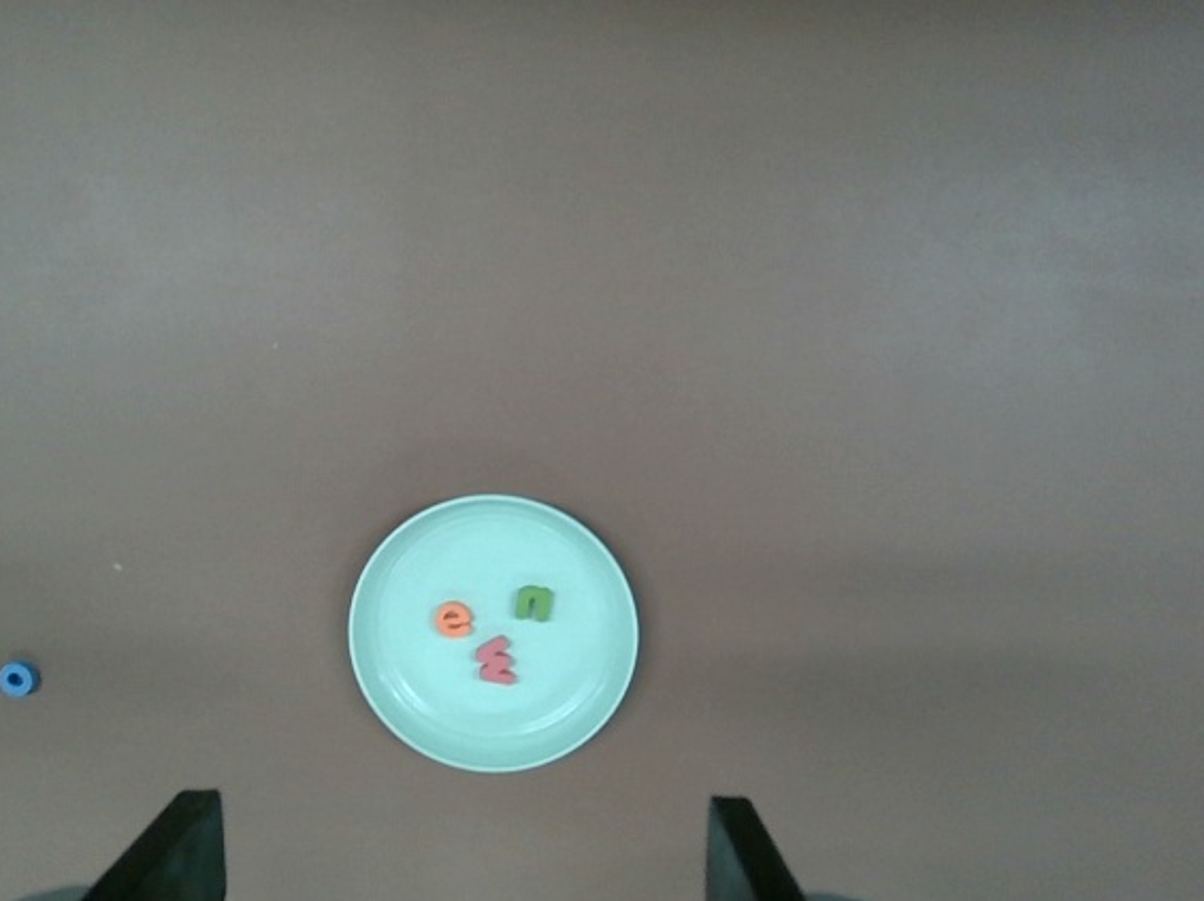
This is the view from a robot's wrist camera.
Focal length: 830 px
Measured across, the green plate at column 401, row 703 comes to 19.9 centimeters.
